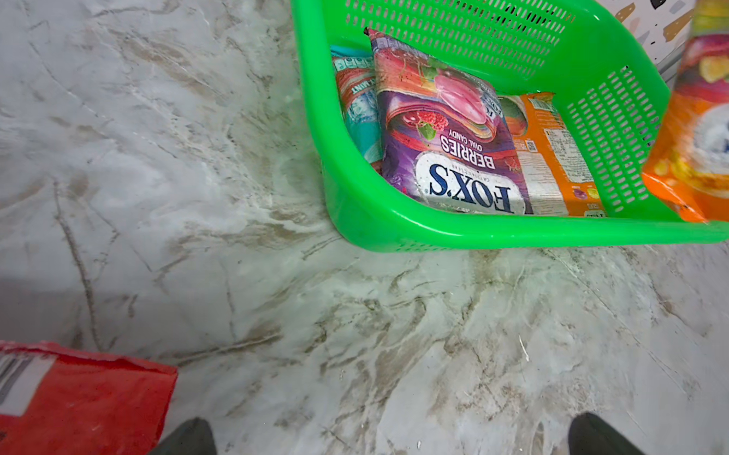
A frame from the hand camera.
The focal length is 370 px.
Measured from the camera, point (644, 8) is 55 centimetres away.
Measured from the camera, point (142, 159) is 22 centimetres away.
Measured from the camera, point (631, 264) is 36 centimetres away.
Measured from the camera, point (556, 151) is 34 centimetres away.
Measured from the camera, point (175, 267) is 20 centimetres away.
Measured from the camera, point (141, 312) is 19 centimetres away.
